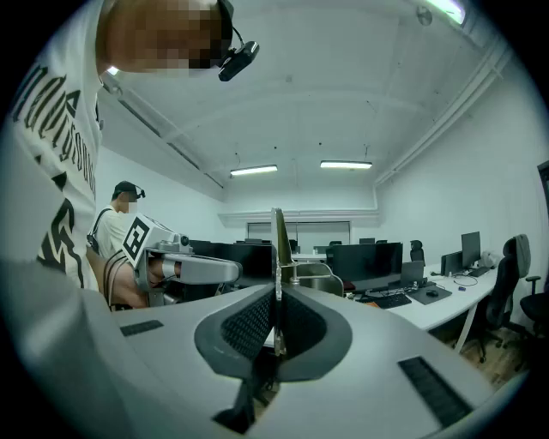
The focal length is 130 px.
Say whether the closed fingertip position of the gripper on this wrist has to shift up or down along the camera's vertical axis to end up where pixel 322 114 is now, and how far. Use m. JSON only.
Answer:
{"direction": "up", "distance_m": 2.032}

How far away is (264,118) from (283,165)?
64.11 inches

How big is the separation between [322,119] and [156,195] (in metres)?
3.758

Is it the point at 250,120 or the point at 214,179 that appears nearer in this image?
the point at 250,120

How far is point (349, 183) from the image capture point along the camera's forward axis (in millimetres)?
3860

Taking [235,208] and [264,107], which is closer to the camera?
[264,107]

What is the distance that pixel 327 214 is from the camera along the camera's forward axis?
382.0cm

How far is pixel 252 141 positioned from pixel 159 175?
7.525ft

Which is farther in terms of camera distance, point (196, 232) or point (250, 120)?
point (196, 232)

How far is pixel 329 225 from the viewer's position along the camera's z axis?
4.107 m

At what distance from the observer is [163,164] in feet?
7.654

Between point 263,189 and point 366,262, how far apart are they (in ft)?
13.098

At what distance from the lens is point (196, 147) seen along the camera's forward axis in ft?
9.144

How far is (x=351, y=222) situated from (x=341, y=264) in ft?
11.759

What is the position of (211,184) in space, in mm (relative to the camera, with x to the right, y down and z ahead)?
(-2207, -1233, 4088)

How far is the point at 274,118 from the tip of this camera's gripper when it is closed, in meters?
2.875

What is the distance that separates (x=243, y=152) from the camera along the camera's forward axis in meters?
3.166

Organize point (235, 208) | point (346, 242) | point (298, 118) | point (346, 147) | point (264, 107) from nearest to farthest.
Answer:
point (264, 107) < point (298, 118) < point (346, 147) < point (346, 242) < point (235, 208)

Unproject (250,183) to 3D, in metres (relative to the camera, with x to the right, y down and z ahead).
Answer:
(-0.941, -1.365, 4.539)

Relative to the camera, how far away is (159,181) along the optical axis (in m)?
2.285

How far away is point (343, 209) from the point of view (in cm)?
345.8

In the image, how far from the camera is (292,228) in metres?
4.319

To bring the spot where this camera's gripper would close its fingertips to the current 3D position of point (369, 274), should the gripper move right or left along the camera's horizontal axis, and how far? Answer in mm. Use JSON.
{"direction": "right", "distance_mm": 715}

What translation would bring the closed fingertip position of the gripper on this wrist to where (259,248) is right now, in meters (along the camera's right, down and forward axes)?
(-0.129, 0.171, 0.934)

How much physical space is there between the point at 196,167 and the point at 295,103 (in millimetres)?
3209

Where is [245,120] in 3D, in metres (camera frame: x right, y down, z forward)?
(-0.603, -1.996, 2.172)

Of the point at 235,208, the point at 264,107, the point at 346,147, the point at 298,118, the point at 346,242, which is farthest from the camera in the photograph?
the point at 235,208
